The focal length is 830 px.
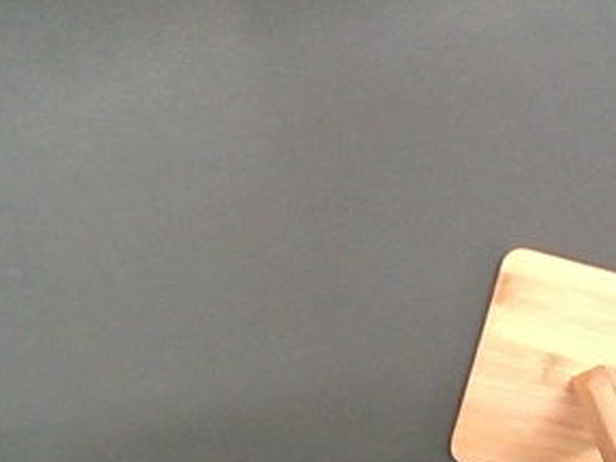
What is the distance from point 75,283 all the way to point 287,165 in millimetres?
178

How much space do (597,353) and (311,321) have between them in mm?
201

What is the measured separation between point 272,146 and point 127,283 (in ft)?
0.48

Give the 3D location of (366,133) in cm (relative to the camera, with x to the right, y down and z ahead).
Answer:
(4.1, -6.7, 56.8)

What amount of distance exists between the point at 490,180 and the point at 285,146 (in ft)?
0.47

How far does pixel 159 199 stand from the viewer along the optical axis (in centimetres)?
60.0

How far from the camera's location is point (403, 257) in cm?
57.4

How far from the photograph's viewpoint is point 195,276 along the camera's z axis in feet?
1.98

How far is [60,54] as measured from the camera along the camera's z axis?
59.9 cm

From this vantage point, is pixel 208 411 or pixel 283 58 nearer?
pixel 283 58

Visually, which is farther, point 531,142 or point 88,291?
point 88,291

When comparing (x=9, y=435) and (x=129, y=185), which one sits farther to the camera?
(x=9, y=435)

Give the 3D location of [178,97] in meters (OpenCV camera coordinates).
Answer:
(-0.088, -0.093, 0.588)

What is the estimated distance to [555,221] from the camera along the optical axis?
0.55 m

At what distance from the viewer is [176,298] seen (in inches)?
23.91

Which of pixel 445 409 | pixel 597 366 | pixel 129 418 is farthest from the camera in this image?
pixel 129 418

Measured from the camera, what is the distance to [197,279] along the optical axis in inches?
23.73

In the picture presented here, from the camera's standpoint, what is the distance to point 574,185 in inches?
21.54

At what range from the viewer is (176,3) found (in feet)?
1.90

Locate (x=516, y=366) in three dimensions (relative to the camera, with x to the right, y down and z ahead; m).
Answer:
(0.145, 0.094, 0.562)

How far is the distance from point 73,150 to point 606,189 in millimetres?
372

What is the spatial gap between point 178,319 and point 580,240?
29.0 cm

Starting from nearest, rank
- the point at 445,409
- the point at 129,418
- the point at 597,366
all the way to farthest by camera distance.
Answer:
the point at 597,366, the point at 445,409, the point at 129,418
